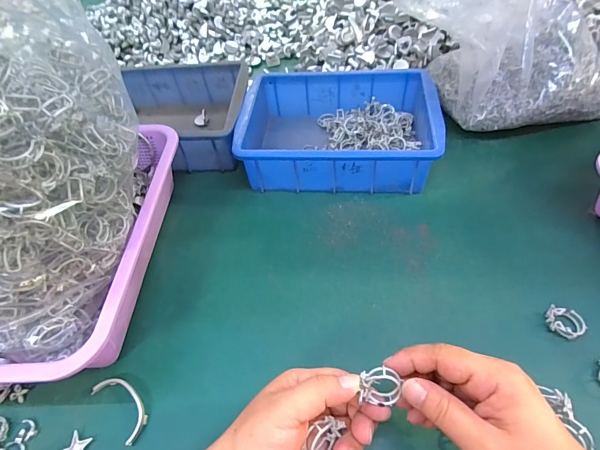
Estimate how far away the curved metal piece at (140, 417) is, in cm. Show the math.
Edge pixels: (98, 383), (136, 439)
Physical size: about 6.0 cm
Apparent size = sqrt((136 - 98)^2 + (439 - 383)^2) = 68 px
Focal length: about 360 px
Distance from the camera = focal length * physical size / apparent size = 360 * 6.0 / 68 = 31.8 cm
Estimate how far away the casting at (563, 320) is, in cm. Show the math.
Edge pixels: (546, 311), (585, 332)
Physical size: about 4.1 cm
Apparent size = sqrt((585 - 546)^2 + (332 - 311)^2) = 44 px
Distance from the camera = focal length * physical size / apparent size = 360 * 4.1 / 44 = 33.5 cm
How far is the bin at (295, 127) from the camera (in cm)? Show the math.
Edge pixels: (233, 131), (445, 131)
Physical size: about 28.5 cm
Apparent size = 445 - 233 = 212 px
Distance from the camera = focal length * physical size / apparent size = 360 * 28.5 / 212 = 48.4 cm
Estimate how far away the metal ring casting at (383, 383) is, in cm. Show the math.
Edge pixels: (359, 384), (402, 384)
Physical size: about 2.9 cm
Apparent size = 402 - 359 = 43 px
Distance from the camera = focal length * physical size / apparent size = 360 * 2.9 / 43 = 24.3 cm
